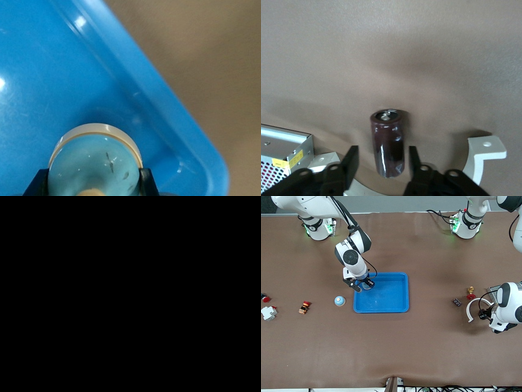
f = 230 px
Range to the light-blue bell at pixel (x=93, y=181)? Answer in millimetres. Leave out the unit. 125
So how far away from us is the spot at (x=57, y=167) in this picture? Answer in millimetres. Leave out the unit. 131
Would you say the spot at (x=187, y=79) is behind the spot at (x=156, y=189), depth-wise, from the camera's view? Yes.
Tell me the distance from the viewpoint to the spot at (x=128, y=170). Answer in millimetres. Leave out the unit. 133
Could you estimate how much farther the spot at (x=231, y=112) is from the camera than the spot at (x=36, y=69)? Answer in millimetres. Leave out the unit. 30
